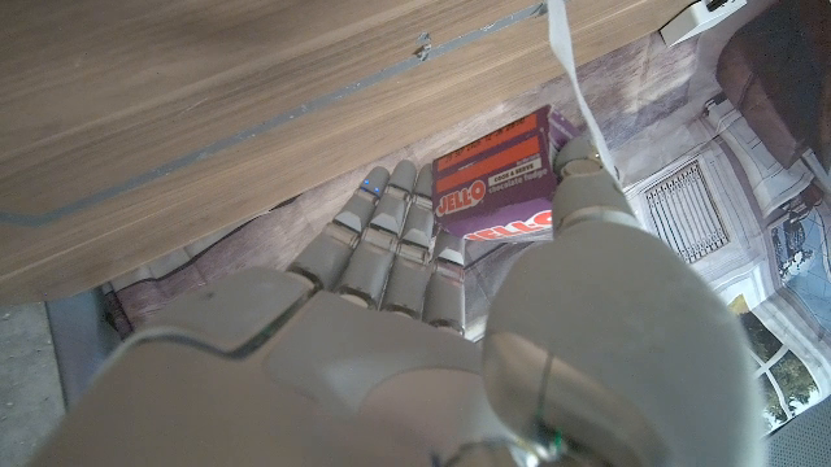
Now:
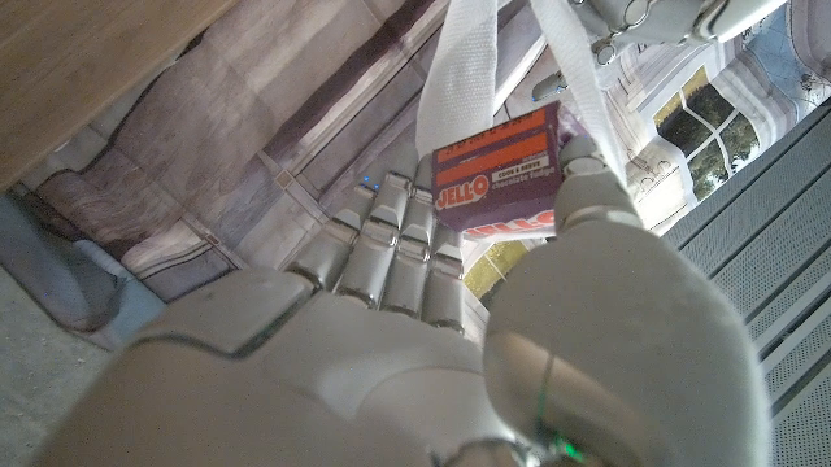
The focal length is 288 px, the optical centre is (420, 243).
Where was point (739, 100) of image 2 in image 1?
[787, 336]
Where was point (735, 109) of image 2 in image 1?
[784, 346]
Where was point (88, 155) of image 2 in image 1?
[171, 267]
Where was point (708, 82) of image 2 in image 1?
[749, 310]
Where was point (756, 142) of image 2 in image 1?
[814, 386]
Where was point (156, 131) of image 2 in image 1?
[231, 259]
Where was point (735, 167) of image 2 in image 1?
[794, 410]
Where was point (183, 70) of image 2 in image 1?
[271, 219]
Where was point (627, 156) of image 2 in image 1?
hidden
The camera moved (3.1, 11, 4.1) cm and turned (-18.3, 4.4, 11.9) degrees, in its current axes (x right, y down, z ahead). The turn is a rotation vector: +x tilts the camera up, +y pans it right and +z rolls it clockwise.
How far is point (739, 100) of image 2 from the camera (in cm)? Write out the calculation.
Same point in image 1: (787, 336)
Lens distortion: small, but non-square pixels can throw off triangulation
Estimated depth ≈ 64.8 cm
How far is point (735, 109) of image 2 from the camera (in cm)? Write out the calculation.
Same point in image 1: (784, 346)
Lens distortion: small, but non-square pixels can throw off triangulation
Estimated depth ≈ 64.7 cm
